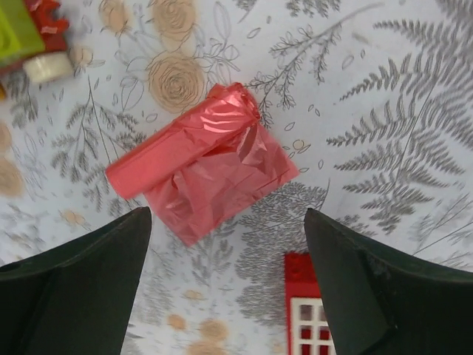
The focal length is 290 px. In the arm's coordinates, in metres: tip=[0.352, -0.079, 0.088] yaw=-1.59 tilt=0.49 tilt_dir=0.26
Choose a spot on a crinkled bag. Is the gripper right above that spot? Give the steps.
Crinkled bag: pixel (214, 160)
Spot straight below the gripper: (242, 170)
Offset right in the picture ≈ -0.020 m
Offset up in the picture ≈ 0.006 m
Picture right, in the arm's axes = (cos(yaw), sin(yaw)) = (cos(-1.59), sin(-1.59)) = (-0.019, -1.000)
Picture up, in the arm's axes = (-sin(yaw), cos(yaw)) = (1.000, -0.019)
Move = offset right · picture right + offset up · picture up = -0.020 · (-0.019, -1.000) + 0.006 · (1.000, -0.019) = (0.006, 0.020) m
Target = tip + move = (0.352, -0.079) + (0.006, 0.020) = (0.358, -0.059) m
Distance to move = √(0.006² + 0.020²) = 0.021 m
Lined up (within 0.02 m)? 0.021 ≥ 0.02, so no
